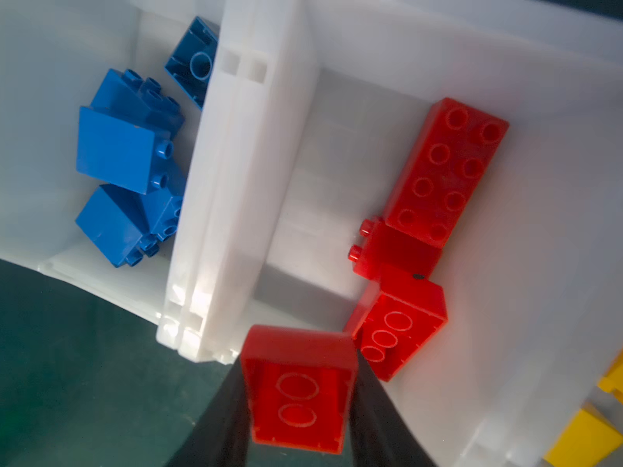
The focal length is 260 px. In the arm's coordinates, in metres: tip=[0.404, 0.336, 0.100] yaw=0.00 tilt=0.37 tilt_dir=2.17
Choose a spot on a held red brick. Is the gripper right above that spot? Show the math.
Held red brick: at (299, 387)
Where the gripper would land: (290, 367)
Error right in the picture ~ 0.007 m
Error up in the picture ~ 0.007 m (as if seen from straight overhead; perspective puts the point's pixel below the landing spot)
Picture right, in the arm's axes = (cos(yaw), sin(yaw)) = (cos(0.00), sin(0.00)) = (1.000, 0.000)
Picture up, in the arm's axes = (-sin(yaw), cos(yaw)) = (0.000, 1.000)
Move = error right * picture right + error up * picture up = 0.007 * (1.000, 0.000) + 0.007 * (0.000, 1.000) = (0.007, 0.007) m
Goal = tip + move = (0.404, 0.336) + (0.007, 0.007) = (0.411, 0.343) m
Length of the move = sqrt(0.007**2 + 0.007**2) = 0.010 m
Lined up (within 0.02 m)? 0.010 < 0.02, so yes
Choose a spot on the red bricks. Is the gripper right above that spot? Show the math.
Red bricks: at (448, 169)
Where the gripper would land: (290, 367)
Error right in the picture ~ 0.067 m
Error up in the picture ~ 0.066 m
Picture right, in the arm's axes = (cos(yaw), sin(yaw)) = (cos(0.00), sin(0.00)) = (1.000, 0.000)
Picture up, in the arm's axes = (-sin(yaw), cos(yaw)) = (0.000, 1.000)
Move = error right * picture right + error up * picture up = 0.067 * (1.000, 0.000) + 0.066 * (0.000, 1.000) = (0.067, 0.066) m
Goal = tip + move = (0.404, 0.336) + (0.067, 0.066) = (0.471, 0.402) m
Length of the move = sqrt(0.067**2 + 0.066**2) = 0.094 m
Lined up (within 0.02 m)? 0.094 >= 0.02, so no
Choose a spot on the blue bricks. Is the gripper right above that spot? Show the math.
Blue bricks: at (116, 158)
Where the gripper would land: (290, 367)
Error right in the picture ~ -0.098 m
Error up in the picture ~ 0.071 m
Picture right, in the arm's axes = (cos(yaw), sin(yaw)) = (cos(0.00), sin(0.00)) = (1.000, 0.000)
Picture up, in the arm's axes = (-sin(yaw), cos(yaw)) = (0.000, 1.000)
Move = error right * picture right + error up * picture up = -0.098 * (1.000, 0.000) + 0.071 * (0.000, 1.000) = (-0.098, 0.071) m
Goal = tip + move = (0.404, 0.336) + (-0.098, 0.071) = (0.306, 0.407) m
Length of the move = sqrt((-0.098)**2 + 0.071**2) = 0.121 m
Lined up (within 0.02 m)? 0.121 >= 0.02, so no
